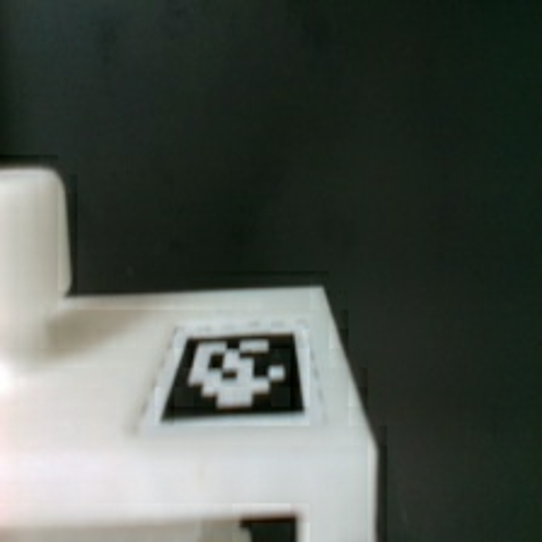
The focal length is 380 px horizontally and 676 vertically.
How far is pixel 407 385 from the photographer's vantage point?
14.4cm

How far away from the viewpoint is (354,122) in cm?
12.8

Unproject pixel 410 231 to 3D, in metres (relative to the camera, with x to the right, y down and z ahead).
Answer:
(0.048, -0.007, 0.135)

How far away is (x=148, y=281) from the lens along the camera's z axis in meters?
0.134

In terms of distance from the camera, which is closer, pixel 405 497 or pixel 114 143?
pixel 114 143

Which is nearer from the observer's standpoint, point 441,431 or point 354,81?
point 354,81

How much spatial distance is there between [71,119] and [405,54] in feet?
0.359

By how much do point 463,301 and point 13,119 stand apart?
0.517 feet

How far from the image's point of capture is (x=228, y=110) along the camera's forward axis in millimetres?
126

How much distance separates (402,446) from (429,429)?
0.035 ft

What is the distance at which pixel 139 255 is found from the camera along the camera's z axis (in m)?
0.132

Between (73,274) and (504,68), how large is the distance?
0.151 metres

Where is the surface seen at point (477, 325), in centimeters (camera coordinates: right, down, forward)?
(7.5, 1.2, 14.1)

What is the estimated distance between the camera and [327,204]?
5.21 inches

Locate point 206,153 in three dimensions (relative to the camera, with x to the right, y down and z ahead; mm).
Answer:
(-23, -21, 128)

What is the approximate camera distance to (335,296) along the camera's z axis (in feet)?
0.451

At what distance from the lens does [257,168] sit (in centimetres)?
12.9

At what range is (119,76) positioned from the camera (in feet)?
0.404

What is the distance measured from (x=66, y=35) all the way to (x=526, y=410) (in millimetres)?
179

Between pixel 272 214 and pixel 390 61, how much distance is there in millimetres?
48
